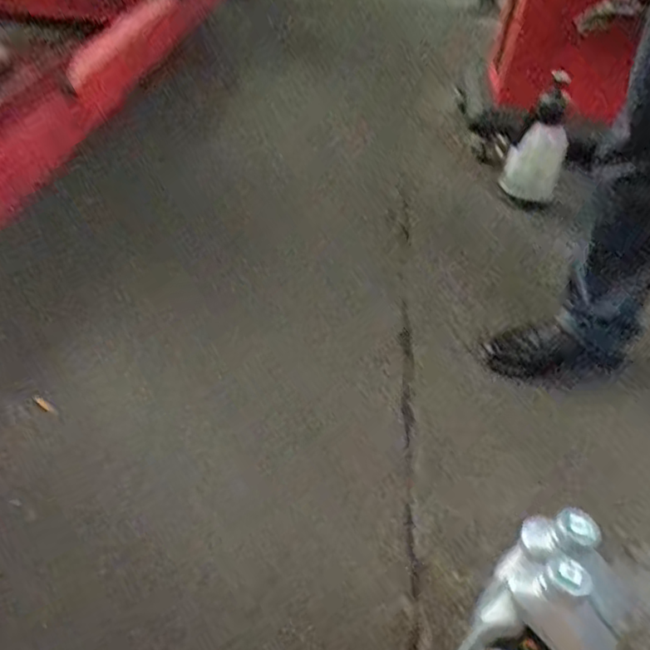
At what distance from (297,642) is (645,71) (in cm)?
95.4

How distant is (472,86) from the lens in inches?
84.13

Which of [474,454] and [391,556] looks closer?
[391,556]

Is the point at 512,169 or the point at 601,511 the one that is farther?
the point at 512,169

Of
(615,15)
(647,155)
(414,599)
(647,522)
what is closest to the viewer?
(414,599)

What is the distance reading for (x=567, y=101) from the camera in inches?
64.41

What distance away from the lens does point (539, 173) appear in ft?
5.59

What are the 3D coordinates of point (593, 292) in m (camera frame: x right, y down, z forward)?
(0.470, -0.056, 1.126)

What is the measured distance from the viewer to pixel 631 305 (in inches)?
43.98

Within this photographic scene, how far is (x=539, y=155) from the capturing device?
5.496ft

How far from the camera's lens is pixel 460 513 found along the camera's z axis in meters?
0.93

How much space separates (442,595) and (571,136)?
129.5cm

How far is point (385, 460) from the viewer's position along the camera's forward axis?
93.5cm

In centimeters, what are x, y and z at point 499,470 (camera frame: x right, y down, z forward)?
(27.1, 22.6, 100.1)

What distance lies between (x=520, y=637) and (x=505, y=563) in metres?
0.08

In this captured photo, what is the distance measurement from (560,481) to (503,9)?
1654mm

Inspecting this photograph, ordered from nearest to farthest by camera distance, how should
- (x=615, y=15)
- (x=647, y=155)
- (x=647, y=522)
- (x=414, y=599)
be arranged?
(x=414, y=599) → (x=647, y=522) → (x=647, y=155) → (x=615, y=15)

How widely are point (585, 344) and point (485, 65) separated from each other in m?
1.37

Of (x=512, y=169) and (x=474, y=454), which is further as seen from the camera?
(x=512, y=169)

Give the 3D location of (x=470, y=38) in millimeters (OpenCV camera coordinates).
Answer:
(502, -991, 2225)

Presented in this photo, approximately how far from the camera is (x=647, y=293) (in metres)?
1.11

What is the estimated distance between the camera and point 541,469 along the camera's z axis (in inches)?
39.85

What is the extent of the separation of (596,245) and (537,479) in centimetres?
42.0
